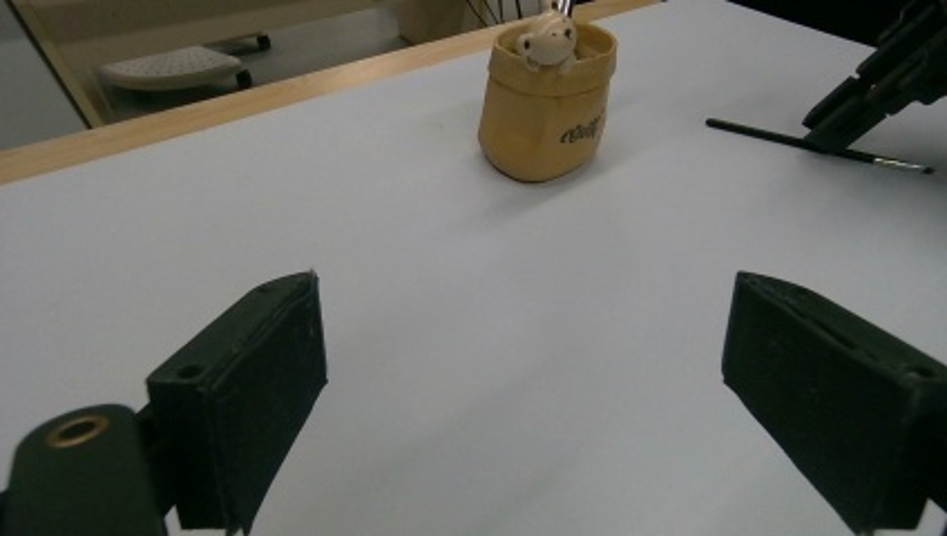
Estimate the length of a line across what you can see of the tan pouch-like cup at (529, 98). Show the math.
Actual size ≈ 7.5 cm
Endpoints: (485, 91), (604, 110)
Apparent size = √((604 − 485)² + (110 − 91)²) = 121 px
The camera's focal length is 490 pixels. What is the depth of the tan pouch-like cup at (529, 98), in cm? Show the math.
Depth = focal length × actual size ÷ apparent size = 490 × 7.5 ÷ 121 = 30.4 cm
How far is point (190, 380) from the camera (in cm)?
6.1
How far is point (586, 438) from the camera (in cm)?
19.7
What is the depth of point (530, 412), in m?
0.20
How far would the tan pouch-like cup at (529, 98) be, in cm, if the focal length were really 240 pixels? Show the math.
Depth = focal length × actual size ÷ apparent size = 240 × 7.5 ÷ 121 = 14.9 cm
